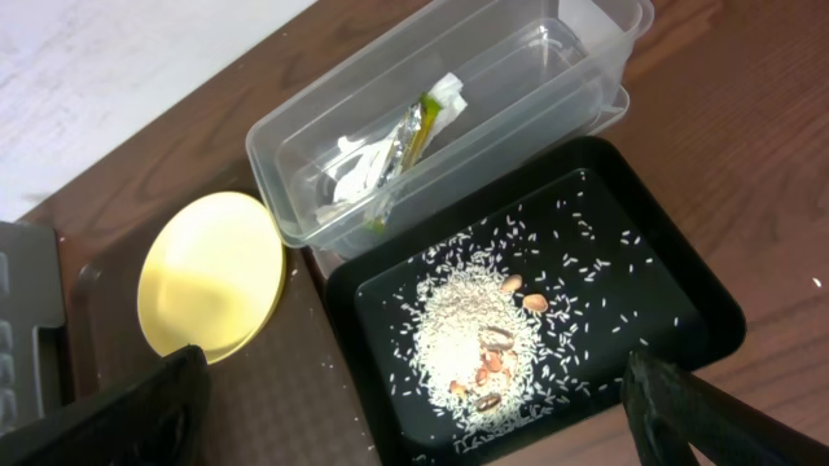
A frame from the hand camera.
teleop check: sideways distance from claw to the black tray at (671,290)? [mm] 195 millimeters right
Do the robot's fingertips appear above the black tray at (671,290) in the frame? no
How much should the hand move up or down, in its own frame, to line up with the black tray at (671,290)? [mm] 100 millimeters down
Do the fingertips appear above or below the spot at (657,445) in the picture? above
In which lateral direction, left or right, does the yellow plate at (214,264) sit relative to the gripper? left
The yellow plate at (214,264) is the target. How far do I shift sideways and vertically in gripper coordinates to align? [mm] 217 millimeters left, 153 millimeters down
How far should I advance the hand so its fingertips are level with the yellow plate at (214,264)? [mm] ~329 millimeters
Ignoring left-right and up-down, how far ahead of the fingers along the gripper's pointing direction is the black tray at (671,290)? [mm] ~196 millimeters
